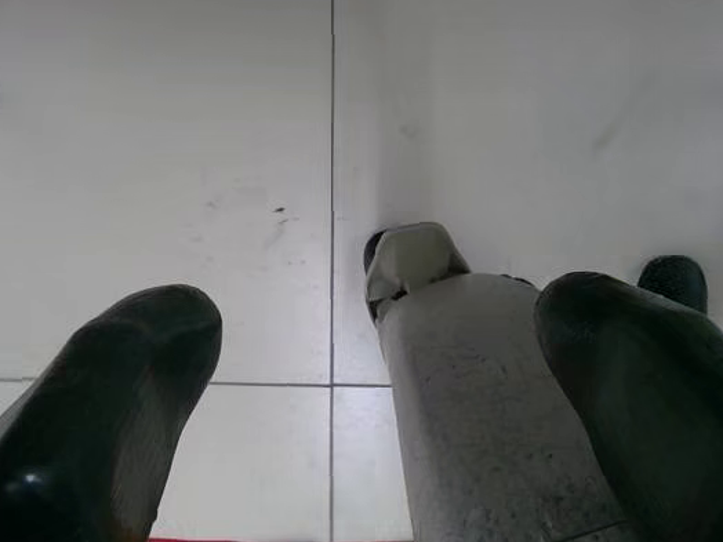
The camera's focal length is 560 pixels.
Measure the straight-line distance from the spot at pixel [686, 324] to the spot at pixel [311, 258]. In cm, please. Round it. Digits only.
53
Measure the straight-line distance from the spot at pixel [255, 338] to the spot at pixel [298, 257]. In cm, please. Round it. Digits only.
10
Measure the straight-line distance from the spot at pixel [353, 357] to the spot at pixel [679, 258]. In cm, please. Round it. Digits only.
35
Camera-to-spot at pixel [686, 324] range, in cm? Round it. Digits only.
7
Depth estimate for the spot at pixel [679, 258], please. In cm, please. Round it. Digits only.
59
